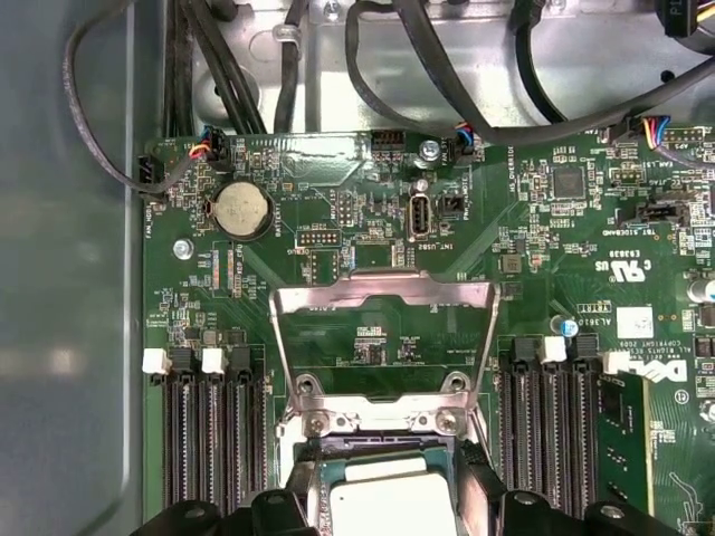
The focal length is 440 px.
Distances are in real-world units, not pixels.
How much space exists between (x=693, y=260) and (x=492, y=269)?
7.5 cm

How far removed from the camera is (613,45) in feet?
0.60

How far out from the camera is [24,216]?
0.382 feet

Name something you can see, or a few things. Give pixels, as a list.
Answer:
- cpu cover (387, 294)

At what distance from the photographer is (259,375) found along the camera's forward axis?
164 millimetres

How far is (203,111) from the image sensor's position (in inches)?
7.41

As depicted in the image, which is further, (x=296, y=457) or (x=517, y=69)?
(x=517, y=69)

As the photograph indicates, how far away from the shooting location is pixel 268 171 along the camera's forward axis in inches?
6.68

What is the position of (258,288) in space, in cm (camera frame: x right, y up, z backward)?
(-3.7, -0.5, -16.8)

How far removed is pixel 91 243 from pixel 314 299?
0.08m

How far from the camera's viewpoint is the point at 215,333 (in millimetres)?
166

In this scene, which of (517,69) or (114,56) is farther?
(517,69)

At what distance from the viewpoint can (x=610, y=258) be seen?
16.4 centimetres

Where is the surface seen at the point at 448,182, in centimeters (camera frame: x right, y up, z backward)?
(3.5, 3.5, -16.7)

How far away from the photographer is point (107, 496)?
148mm

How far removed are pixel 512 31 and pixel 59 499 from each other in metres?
0.23

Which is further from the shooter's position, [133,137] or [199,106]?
[199,106]

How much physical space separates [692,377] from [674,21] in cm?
12.2
